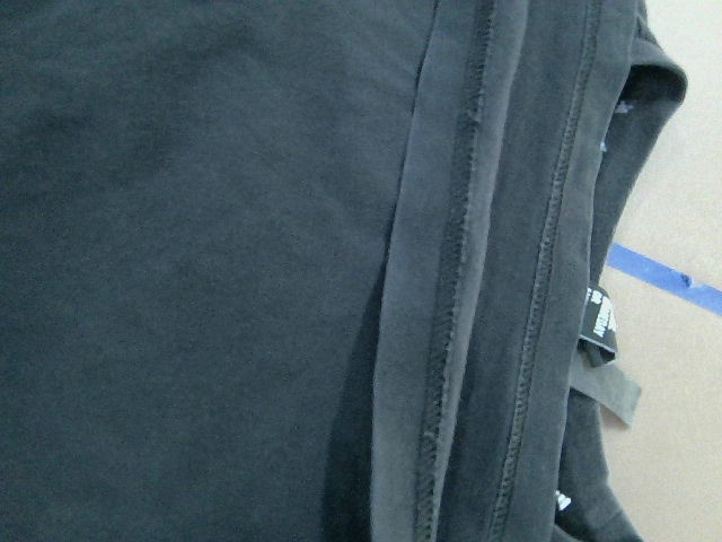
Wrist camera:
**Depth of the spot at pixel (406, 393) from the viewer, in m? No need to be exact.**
0.16 metres.

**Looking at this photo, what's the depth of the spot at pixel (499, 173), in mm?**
181 millimetres.

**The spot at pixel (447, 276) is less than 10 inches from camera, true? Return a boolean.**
True

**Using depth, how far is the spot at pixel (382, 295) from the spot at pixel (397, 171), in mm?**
41 millimetres.

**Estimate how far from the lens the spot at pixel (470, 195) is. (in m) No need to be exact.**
0.18 metres.

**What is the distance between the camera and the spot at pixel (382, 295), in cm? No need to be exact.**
17 centimetres.

